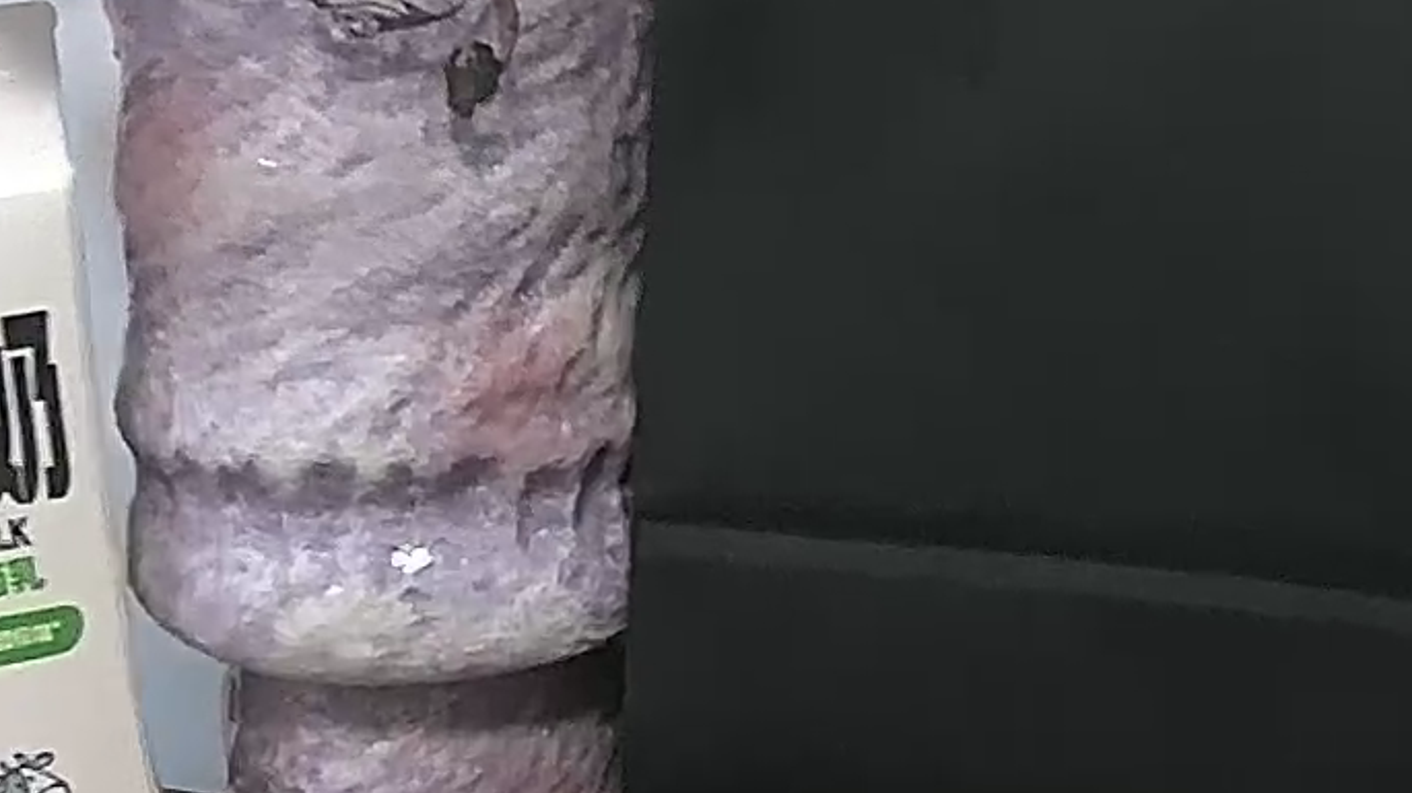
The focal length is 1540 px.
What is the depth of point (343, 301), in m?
0.278
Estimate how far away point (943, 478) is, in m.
0.291
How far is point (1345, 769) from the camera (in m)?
0.289
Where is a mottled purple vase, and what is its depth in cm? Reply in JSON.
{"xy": [374, 396], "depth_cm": 28.3}
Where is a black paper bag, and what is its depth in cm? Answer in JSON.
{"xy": [1301, 110], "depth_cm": 25.3}
